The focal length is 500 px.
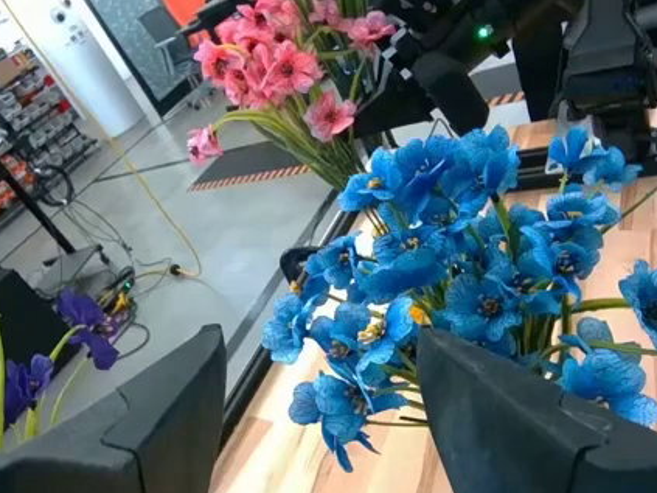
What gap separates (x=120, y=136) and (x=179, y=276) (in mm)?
3782

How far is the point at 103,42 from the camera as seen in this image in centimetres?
532.7

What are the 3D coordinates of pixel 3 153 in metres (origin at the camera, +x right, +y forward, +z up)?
(-1.889, 2.750, 0.545)

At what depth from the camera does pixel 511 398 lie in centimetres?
7.3

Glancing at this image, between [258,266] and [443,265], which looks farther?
[258,266]

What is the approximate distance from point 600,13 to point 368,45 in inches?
13.58

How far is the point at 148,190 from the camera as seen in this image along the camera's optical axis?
4.196 m

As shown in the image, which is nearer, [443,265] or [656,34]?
[443,265]

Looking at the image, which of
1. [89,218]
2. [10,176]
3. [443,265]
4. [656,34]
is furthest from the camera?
[89,218]

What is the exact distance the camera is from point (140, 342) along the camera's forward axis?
2429 millimetres

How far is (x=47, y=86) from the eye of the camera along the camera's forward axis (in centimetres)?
533.1

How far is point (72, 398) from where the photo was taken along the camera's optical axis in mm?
2277

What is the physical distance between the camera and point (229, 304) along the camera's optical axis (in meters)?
2.397

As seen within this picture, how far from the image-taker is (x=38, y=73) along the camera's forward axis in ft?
17.235

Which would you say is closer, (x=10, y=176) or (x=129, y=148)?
(x=10, y=176)

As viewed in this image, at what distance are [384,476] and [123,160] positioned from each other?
5.295m

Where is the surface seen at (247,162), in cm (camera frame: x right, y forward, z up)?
(-60.6, 371.1, 62.0)

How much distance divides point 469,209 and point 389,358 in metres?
0.069

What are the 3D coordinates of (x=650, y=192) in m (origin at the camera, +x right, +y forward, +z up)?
(0.338, 0.567, 0.057)

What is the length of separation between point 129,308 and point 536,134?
248.5 cm

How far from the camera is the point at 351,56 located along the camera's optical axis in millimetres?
369

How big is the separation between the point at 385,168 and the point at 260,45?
20.3 cm

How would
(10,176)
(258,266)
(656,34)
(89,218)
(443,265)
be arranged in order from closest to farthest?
1. (443,265)
2. (656,34)
3. (258,266)
4. (10,176)
5. (89,218)
